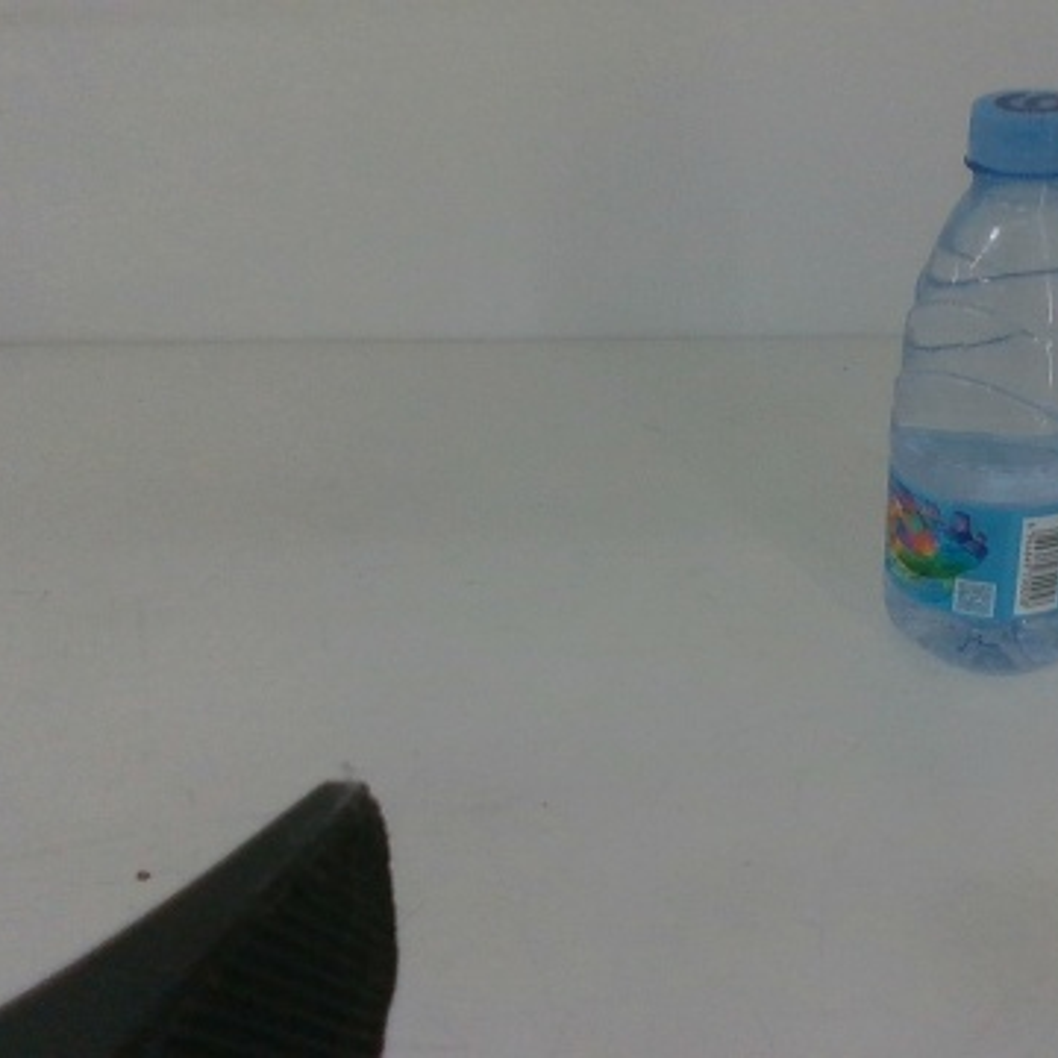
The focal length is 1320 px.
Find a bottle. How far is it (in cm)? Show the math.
Position in the image: (1003, 415)
Endpoints: (993, 671), (1020, 93)
Span in pixels = sqrt((1020 - 993)^2 + (671 - 93)^2) = 579 px
True span ≈ 16.2 cm
Distance = focal length * true span / span in pixels = 1320 * 16.2 / 579 = 36.9 cm
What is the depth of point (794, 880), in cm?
33.2
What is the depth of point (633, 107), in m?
0.57
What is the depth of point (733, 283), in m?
0.61
